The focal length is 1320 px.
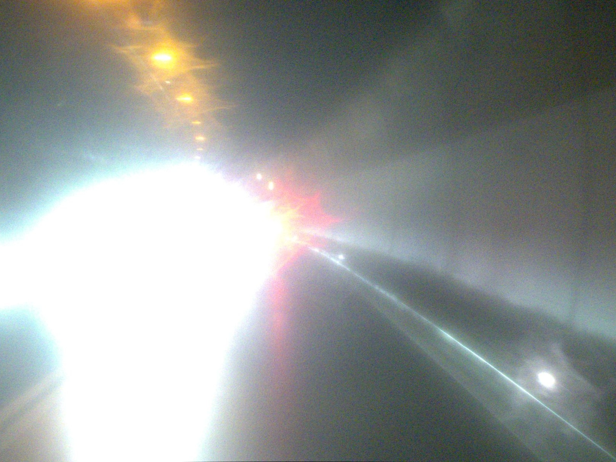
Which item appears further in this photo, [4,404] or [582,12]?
[582,12]

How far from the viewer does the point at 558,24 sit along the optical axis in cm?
1514

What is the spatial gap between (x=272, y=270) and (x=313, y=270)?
0.94 metres

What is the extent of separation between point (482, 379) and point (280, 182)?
715 inches

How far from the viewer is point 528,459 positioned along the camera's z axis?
8.26 m

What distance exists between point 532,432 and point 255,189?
20.7 m

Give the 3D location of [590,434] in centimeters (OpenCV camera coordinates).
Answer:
(184, 132, 863)

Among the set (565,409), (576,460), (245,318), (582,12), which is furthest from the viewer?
(245,318)

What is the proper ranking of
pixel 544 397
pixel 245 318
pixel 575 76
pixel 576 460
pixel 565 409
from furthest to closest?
pixel 245 318
pixel 575 76
pixel 544 397
pixel 565 409
pixel 576 460

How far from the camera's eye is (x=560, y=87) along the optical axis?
15.9 metres

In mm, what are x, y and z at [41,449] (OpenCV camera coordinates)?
(-1790, 1457, 8856)

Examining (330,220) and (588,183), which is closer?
(588,183)

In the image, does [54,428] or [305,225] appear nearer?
[54,428]

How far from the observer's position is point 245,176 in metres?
29.5

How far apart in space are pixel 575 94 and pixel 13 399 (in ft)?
26.5

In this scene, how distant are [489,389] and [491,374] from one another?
0.78 m

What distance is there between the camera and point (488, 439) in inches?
356

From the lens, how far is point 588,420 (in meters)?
8.92

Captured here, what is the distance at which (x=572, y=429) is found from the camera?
859 centimetres

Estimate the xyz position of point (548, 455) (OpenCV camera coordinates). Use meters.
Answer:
(1.48, 1.37, 8.13)

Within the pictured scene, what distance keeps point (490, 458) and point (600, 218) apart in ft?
20.7

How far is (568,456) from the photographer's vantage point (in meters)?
8.00

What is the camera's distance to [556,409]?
30.2ft
